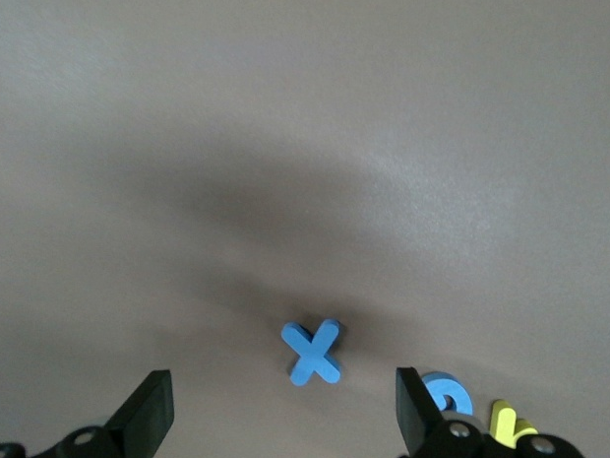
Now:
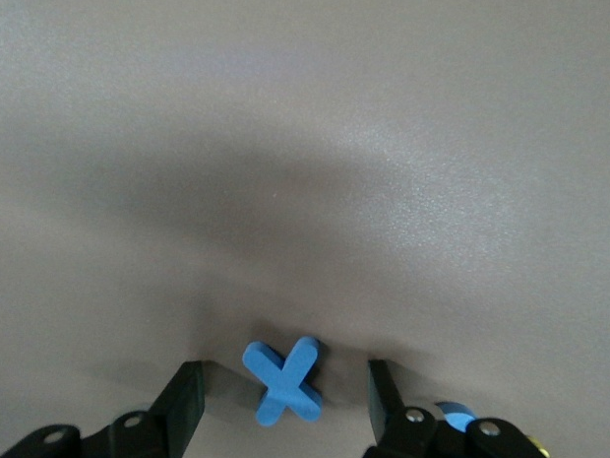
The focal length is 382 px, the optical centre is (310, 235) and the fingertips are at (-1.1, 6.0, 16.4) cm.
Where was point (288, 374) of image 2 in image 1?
[316, 346]
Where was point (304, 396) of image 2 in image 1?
[328, 363]
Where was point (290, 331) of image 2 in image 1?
[315, 309]
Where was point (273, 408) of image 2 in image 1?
[303, 372]
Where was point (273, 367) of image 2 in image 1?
[304, 341]
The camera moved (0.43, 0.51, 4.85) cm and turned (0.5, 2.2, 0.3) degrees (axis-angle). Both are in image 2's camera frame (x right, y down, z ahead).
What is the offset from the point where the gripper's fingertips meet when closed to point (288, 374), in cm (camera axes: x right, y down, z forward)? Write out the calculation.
Same point in image 1: (316, 346)
Lens distortion: small
With the camera's turn undone = (316, 346) rotated by (-0.5, -2.2, -0.3) degrees = (302, 350)
Parallax in y = 350 - 374 = -24 px
Pixels from centre = 350 - 235 = 115 px
Depth = (focal length * move down - pixels from centre * move ahead) / parallax = (382 * 0.51 - 115 * 4.85) / (-24) = (194.82 - 557.75) / (-24) = -362.93 / (-24) = 15.1 cm
Right of the camera = (x - centre x) * depth / focal length = (288 - 310) * 15.1 / 382 = -0.9 cm
Down from the camera = (y - centre y) * depth / focal length = (374 - 235) * 15.1 / 382 = 5.5 cm
From the fingertips = (right, down, depth) - fingertips = (-0.9, 5.5, 15.1) - (-1.1, 6.0, 16.4) = (0.2, -0.5, -1.3) cm
Is that point where the fingertips would close? yes
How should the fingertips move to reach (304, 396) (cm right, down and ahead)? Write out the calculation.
Same point in image 1: (328, 363)
Lens distortion: small
With the camera's turn undone = (328, 363) rotated by (-0.5, -2.2, -0.3) degrees = (314, 367)
Parallax in y = 367 - 396 = -29 px
Pixels from centre = 367 - 235 = 132 px
Depth = (focal length * move down - pixels from centre * move ahead) / parallax = (382 * 0.51 - 132 * 4.85) / (-29) = (194.82 - 640.2) / (-29) = -445.38 / (-29) = 15.4 cm
Right of the camera = (x - centre x) * depth / focal length = (304 - 310) * 15.4 / 382 = -0.2 cm
Down from the camera = (y - centre y) * depth / focal length = (396 - 235) * 15.4 / 382 = 6.5 cm
From the fingertips = (right, down, depth) - fingertips = (-0.2, 6.5, 15.4) - (-1.1, 6.0, 16.4) = (0.9, 0.5, -1.0) cm
Is that point where the fingertips would close? yes
